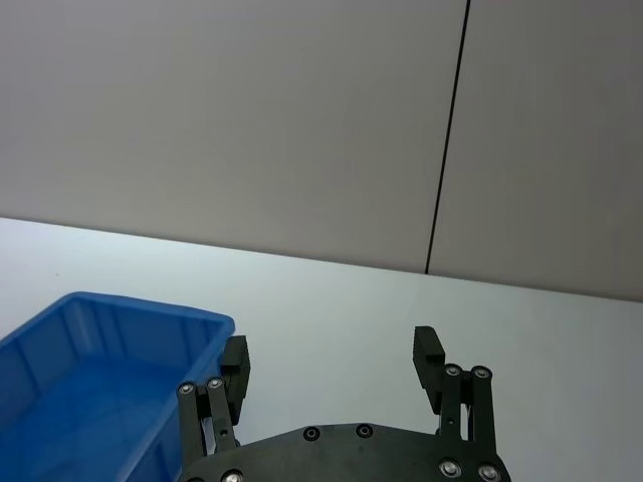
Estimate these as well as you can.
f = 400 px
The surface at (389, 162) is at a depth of 513 millimetres.
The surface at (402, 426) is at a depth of 343 millimetres.
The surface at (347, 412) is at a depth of 355 millimetres.
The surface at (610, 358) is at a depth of 417 millimetres.
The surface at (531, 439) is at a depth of 334 millimetres.
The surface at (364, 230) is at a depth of 565 millimetres.
